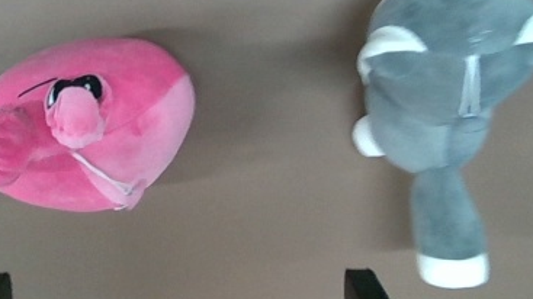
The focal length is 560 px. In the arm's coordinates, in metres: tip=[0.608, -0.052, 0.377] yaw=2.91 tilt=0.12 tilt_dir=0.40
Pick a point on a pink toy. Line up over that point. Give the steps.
Pink toy: at (83, 124)
Going straight down, the gripper lands at: (240, 64)
Offset right in the image ≈ -0.092 m
Offset up in the image ≈ -0.007 m
Image right, in the arm's axes = (cos(yaw), sin(yaw)) = (cos(2.91), sin(2.91)) = (-0.973, 0.230)
Image up, in the arm's axes = (-sin(yaw), cos(yaw)) = (-0.230, -0.973)
Move = offset right × image right + offset up × image up = -0.092 × (-0.973, 0.230) + (-0.007) × (-0.230, -0.973) = (0.091, -0.014) m
Goal = tip + move = (0.608, -0.052) + (0.091, -0.014) = (0.699, -0.066) m
Length of the move = √(0.091² + (-0.014)²) = 0.092 m
Lined up before moving (within 0.02 m)? 0.092 ≥ 0.02, so no
